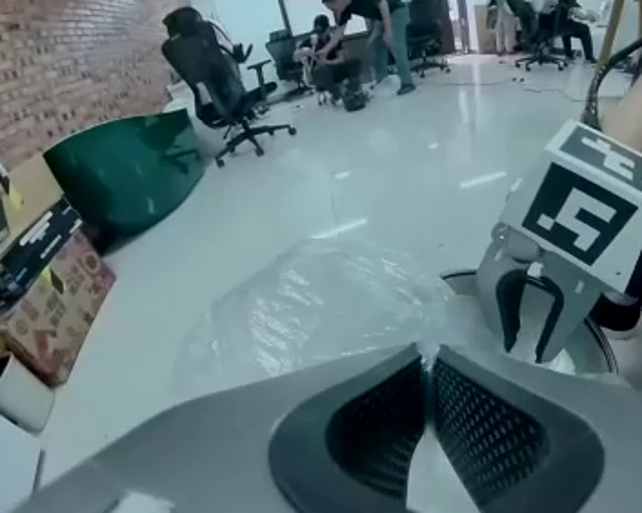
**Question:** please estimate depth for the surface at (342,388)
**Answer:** 8.3 cm.

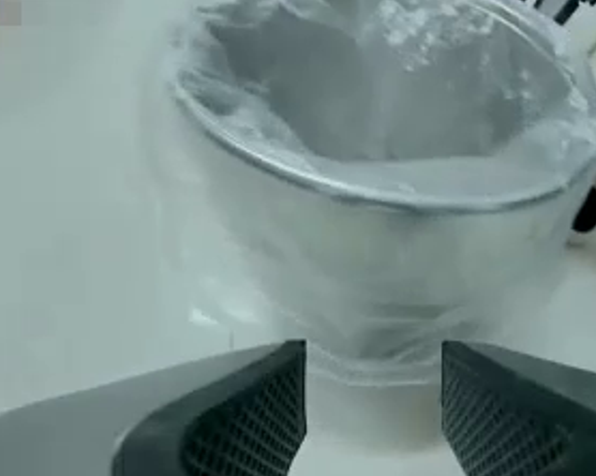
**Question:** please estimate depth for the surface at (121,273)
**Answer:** 43.2 cm.

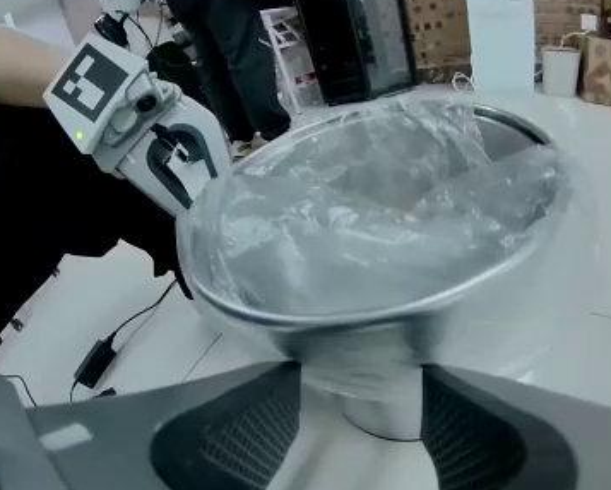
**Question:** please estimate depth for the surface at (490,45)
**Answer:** 82.6 cm.

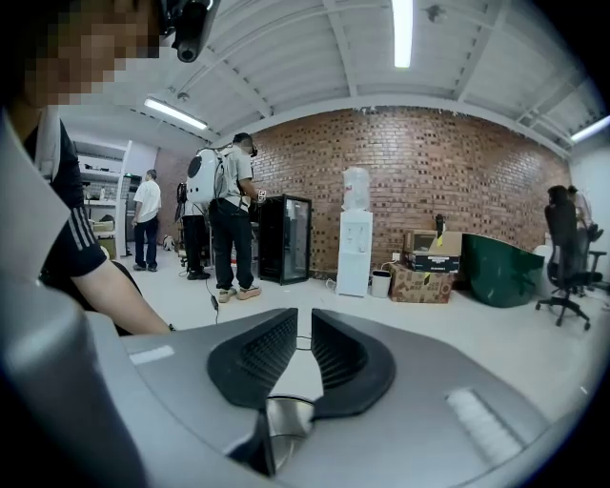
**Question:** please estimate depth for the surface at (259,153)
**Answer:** 219.9 cm.

